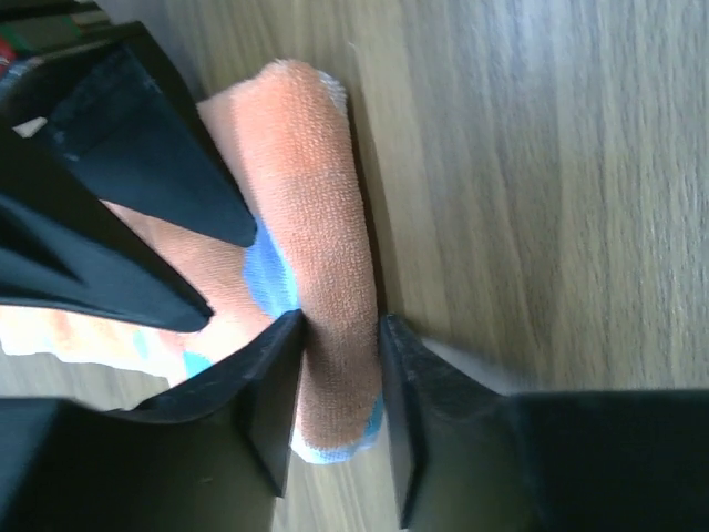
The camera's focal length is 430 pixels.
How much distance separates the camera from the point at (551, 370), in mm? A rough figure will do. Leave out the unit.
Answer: 128
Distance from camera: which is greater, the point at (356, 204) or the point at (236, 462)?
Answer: point at (356, 204)
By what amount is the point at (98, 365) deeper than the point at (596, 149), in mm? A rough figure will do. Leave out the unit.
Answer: 195
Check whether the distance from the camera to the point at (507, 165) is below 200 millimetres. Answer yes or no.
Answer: yes
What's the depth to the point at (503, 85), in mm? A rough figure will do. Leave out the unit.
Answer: 113
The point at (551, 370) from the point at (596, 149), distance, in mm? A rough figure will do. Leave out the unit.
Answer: 64
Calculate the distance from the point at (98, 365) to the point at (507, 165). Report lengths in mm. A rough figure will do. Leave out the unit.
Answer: 303
